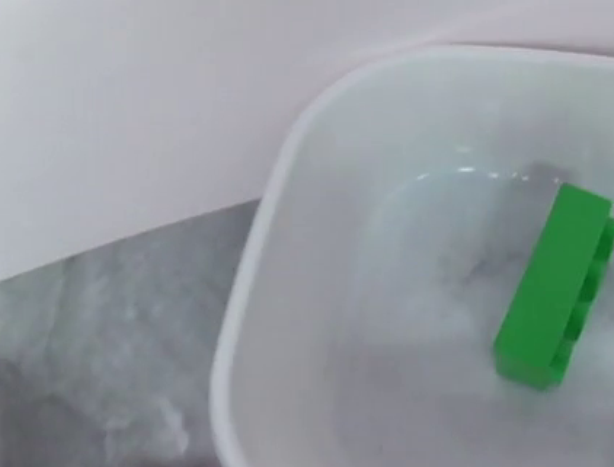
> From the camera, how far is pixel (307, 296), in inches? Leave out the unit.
8.4
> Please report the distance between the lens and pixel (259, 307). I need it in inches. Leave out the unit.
7.3
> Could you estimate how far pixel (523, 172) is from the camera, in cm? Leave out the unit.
23.0
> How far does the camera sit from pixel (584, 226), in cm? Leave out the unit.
18.8
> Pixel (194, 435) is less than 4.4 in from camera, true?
no
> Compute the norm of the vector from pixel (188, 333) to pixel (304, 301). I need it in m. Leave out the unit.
0.073
